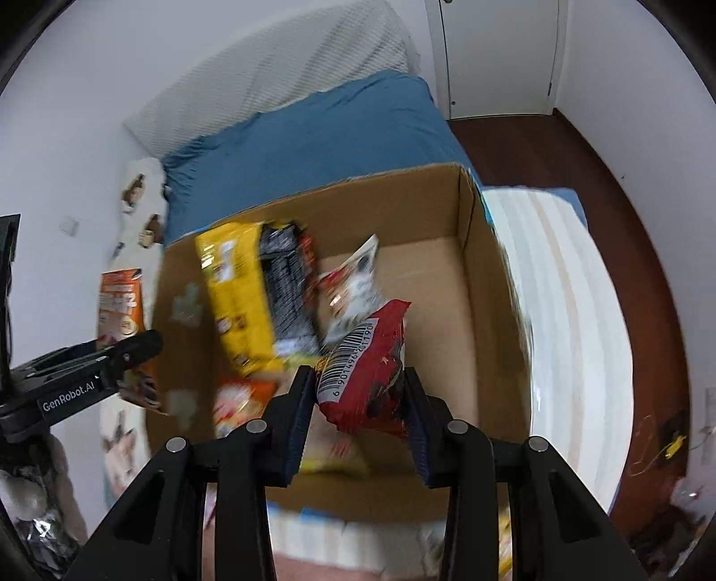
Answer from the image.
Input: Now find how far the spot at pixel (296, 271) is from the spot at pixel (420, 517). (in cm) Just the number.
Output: 21.8
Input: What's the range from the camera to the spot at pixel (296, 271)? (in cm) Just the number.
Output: 23.7
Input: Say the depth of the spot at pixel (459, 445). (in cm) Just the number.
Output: 6.7
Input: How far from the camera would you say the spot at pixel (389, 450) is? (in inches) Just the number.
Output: 8.9
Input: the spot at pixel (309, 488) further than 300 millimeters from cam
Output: No
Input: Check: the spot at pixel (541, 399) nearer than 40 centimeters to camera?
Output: Yes
